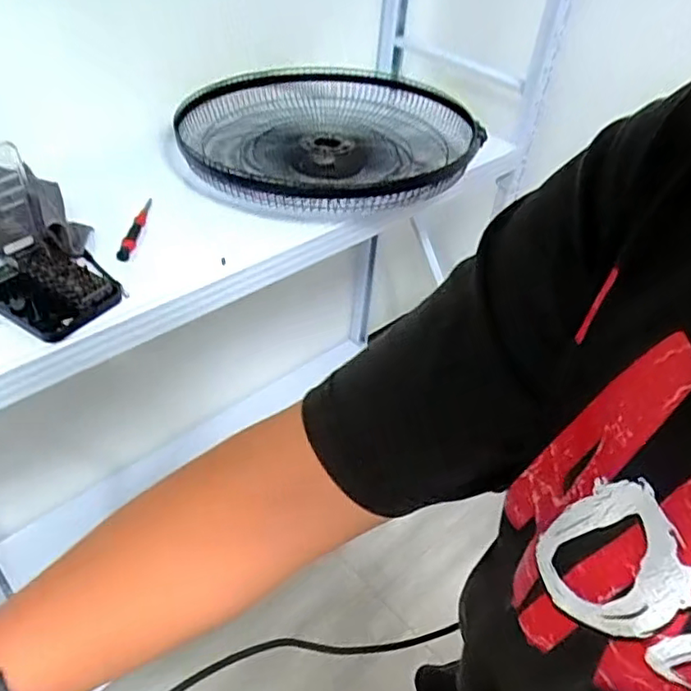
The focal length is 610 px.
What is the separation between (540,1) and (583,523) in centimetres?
175.9

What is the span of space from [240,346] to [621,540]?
4.728ft

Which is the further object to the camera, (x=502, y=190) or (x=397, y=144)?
(x=502, y=190)

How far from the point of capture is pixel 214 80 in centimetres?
110.1

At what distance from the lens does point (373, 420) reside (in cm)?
29.6

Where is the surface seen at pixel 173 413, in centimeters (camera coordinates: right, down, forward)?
(-45.4, 17.9, 161.9)

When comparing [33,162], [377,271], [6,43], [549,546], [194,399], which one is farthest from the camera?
[377,271]

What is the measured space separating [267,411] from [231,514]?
4.534 ft

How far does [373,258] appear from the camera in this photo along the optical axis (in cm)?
174.4

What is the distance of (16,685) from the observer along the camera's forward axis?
0.289m

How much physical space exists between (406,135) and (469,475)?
2.884 feet

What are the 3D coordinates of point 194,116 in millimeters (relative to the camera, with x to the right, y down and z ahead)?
(-264, -400, 1068)

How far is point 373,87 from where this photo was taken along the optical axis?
1248 millimetres

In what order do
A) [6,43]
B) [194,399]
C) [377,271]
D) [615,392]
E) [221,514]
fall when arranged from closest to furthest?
[615,392] → [221,514] → [6,43] → [194,399] → [377,271]

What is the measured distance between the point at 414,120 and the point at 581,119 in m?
0.411

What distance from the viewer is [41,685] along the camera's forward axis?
291 millimetres

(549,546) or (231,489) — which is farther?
(231,489)

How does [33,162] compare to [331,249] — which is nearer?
[331,249]

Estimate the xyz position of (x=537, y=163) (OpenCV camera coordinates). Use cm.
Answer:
(40.3, -38.3, 129.0)

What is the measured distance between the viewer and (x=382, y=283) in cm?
187.7

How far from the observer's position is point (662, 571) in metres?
0.215

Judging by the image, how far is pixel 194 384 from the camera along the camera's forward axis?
159.6 centimetres

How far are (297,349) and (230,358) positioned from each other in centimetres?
25.1
